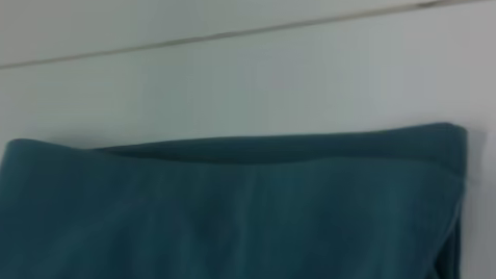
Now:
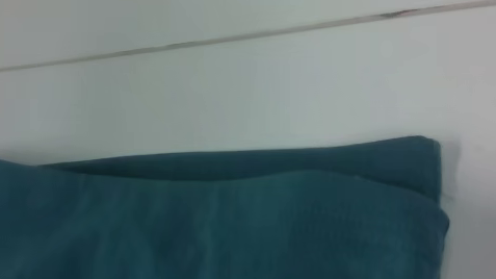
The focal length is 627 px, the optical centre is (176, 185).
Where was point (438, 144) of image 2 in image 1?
[464, 130]
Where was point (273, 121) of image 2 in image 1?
[310, 107]
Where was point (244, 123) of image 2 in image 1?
[282, 109]
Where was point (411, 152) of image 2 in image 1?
[438, 138]
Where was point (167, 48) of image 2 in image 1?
[211, 38]
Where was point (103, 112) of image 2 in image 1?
[151, 100]
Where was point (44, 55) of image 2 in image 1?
[97, 45]
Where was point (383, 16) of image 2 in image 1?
[417, 5]
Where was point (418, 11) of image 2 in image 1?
[451, 1]
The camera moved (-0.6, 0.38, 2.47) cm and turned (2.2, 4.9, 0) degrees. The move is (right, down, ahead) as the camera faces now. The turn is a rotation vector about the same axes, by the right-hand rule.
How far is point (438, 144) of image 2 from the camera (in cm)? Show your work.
In image 1: (464, 130)
Lens distortion: small
Without the rotation = (464, 130) rotated by (-2.2, -4.9, 0) degrees = (401, 156)
Disparity in x = 401 − 438 = -37 px
Pixels from centre = 401 − 176 = 225 px
Depth = (focal length × move right − pixels from centre × move ahead) / disparity = (627 × (-0.6) − 225 × 2.47) / (-37) = (-376.2 − 555.75) / (-37) = -931.95 / (-37) = 25.2 cm
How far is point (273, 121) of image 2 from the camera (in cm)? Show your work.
In image 1: (310, 107)
Lens distortion: small
Without the rotation = (310, 107) rotated by (-2.2, -4.9, 0) degrees = (254, 132)
Disparity in x = 254 − 273 = -19 px
Pixels from centre = 254 − 176 = 78 px
Depth = (focal length × move right − pixels from centre × move ahead) / disparity = (627 × (-0.6) − 78 × 2.47) / (-19) = (-376.2 − 192.66) / (-19) = -568.86 / (-19) = 29.9 cm
